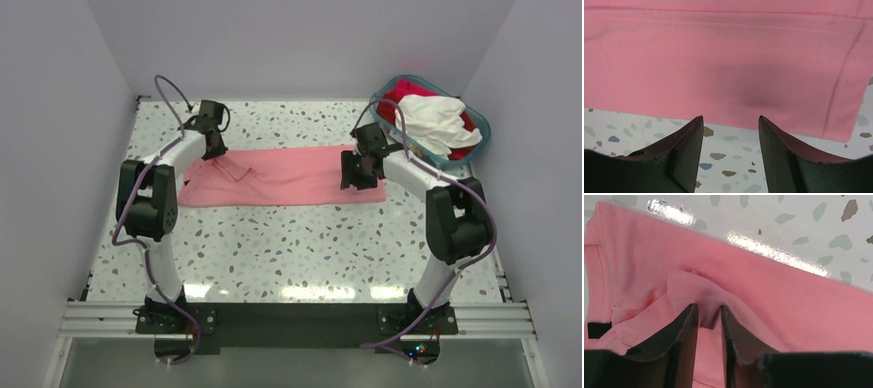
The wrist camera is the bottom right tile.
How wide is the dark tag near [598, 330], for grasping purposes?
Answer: ~19 millimeters
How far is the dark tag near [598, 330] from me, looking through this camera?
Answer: ~196 millimeters
